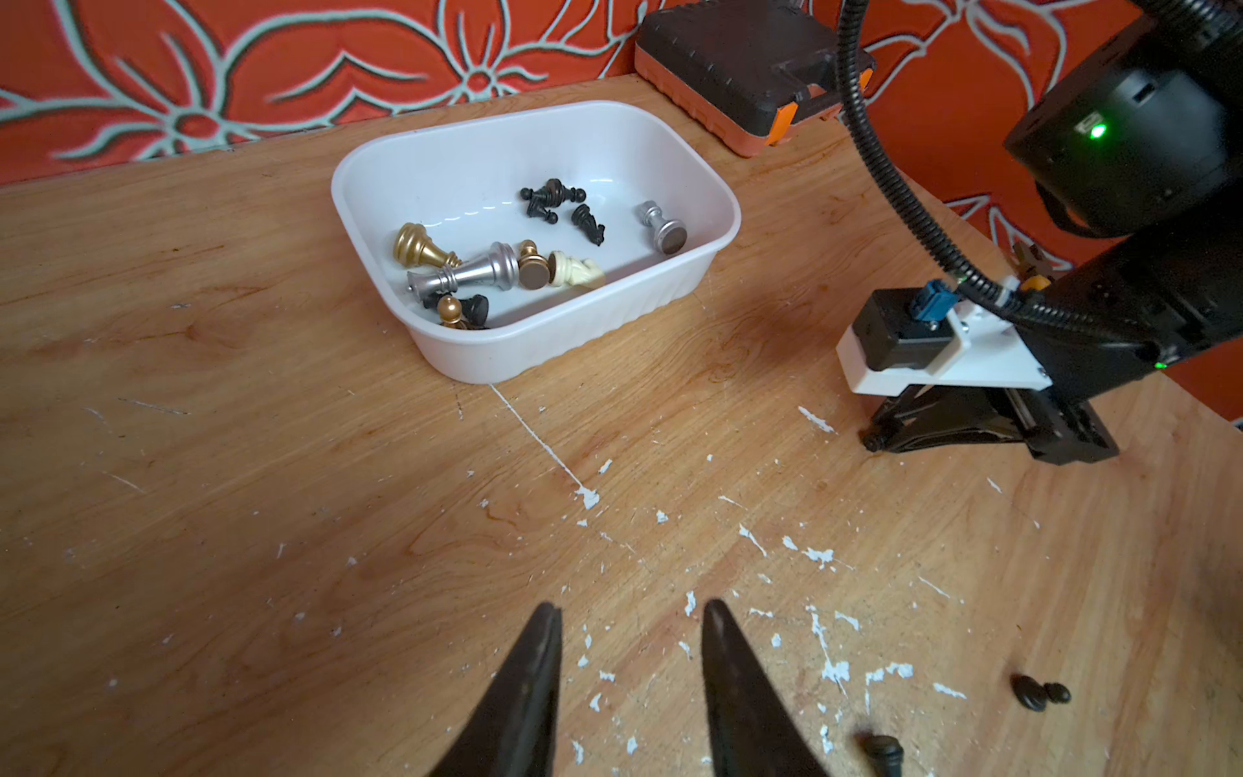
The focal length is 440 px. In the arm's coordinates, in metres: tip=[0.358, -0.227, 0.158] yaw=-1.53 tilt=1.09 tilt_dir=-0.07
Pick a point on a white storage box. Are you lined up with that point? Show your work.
White storage box: pixel (447, 176)
Spot straight below the gripper: (570, 665)
Error right in the image: about -0.111 m
Error up in the image: about 0.274 m
Image right, in the arm's axes = (cos(yaw), sin(yaw)) = (cos(-1.53), sin(-1.53)) = (0.041, -0.999)
Image up, in the arm's axes = (-sin(yaw), cos(yaw)) = (0.999, 0.041)
Move = error right * image right + error up * image up = -0.111 * (0.041, -0.999) + 0.274 * (0.999, 0.041) = (0.269, 0.122) m
New position = tip + move = (0.358, -0.227) + (0.269, 0.122) = (0.627, -0.105) m
Distance to move = sqrt(0.269^2 + 0.122^2) = 0.295 m
Lined up (within 0.02 m)? 0.295 >= 0.02, so no
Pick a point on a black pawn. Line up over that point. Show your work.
Black pawn: pixel (1029, 691)
Spot straight below the gripper: (570, 665)
Error right in the image: about 0.255 m
Error up in the image: about -0.011 m
Image right, in the arm's axes = (cos(yaw), sin(yaw)) = (cos(-1.53), sin(-1.53)) = (0.041, -0.999)
Image up, in the arm's axes = (-sin(yaw), cos(yaw)) = (0.999, 0.041)
Move = error right * image right + error up * image up = 0.255 * (0.041, -0.999) + (-0.011) * (0.999, 0.041) = (-0.001, -0.255) m
New position = tip + move = (0.358, -0.227) + (-0.001, -0.255) = (0.357, -0.482) m
Distance to move = sqrt((-0.001)^2 + (-0.255)^2) = 0.255 m
Lined up before the move (within 0.02 m)? 0.255 >= 0.02, so no
